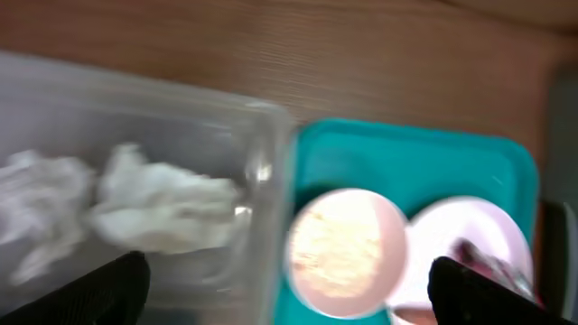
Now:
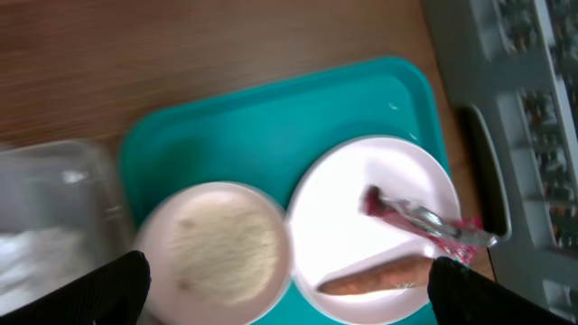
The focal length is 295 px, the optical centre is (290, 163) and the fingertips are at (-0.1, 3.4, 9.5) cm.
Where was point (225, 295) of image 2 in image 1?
[329, 286]
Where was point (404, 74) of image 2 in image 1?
[517, 158]
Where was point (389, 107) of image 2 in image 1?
[495, 180]
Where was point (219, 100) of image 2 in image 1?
[374, 126]
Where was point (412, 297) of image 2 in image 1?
out of view
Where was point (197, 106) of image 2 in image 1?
[360, 125]
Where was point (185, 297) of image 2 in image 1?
[297, 275]
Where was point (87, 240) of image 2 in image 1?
[243, 198]
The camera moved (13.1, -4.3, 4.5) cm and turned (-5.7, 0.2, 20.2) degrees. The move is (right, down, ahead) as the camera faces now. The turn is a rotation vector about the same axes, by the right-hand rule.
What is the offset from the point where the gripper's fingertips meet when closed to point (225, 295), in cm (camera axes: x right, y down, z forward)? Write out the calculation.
Match in image 1: (329, 286)
Lens distortion: small
Without the rotation = (329, 286) rotated by (5.7, -0.2, -20.2) degrees = (360, 233)
Parallax in x = 360 - 225 = 135 px
Pixels from centre = 360 - 290 = 70 px
Depth = (focal length × move right - pixels from centre × move ahead) / parallax = (295 × 13.1 - 70 × 4.5) / 135 = (3864.5 - 315) / 135 = 3549.5 / 135 = 26.3 cm
Right of the camera ≈ -5.8 cm
Down from the camera ≈ 11.9 cm
From the fingertips = (right, down, depth) - fingertips = (-5.8, 11.9, 26.3) - (-0.1, 3.4, 9.5) = (-5.7, 8.5, 16.8) cm
Between the fingers? no
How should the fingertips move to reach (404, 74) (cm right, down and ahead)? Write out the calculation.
Match in image 1: (517, 158)
Lens distortion: small
Without the rotation = (517, 158) rotated by (5.7, -0.2, -20.2) degrees = (499, 50)
Parallax in x = 499 - 404 = 95 px
Pixels from centre = 499 - 290 = 209 px
Depth = (focal length × move right - pixels from centre × move ahead) / parallax = (295 × 13.1 - 209 × 4.5) / 95 = (3864.5 - 940.5) / 95 = 2924 / 95 = 30.8 cm
Right of the camera ≈ 12.0 cm
Down from the camera ≈ -9.4 cm
From the fingertips = (right, down, depth) - fingertips = (12.0, -9.4, 30.8) - (-0.1, 3.4, 9.5) = (12.1, -12.8, 21.3) cm
Between the fingers? no
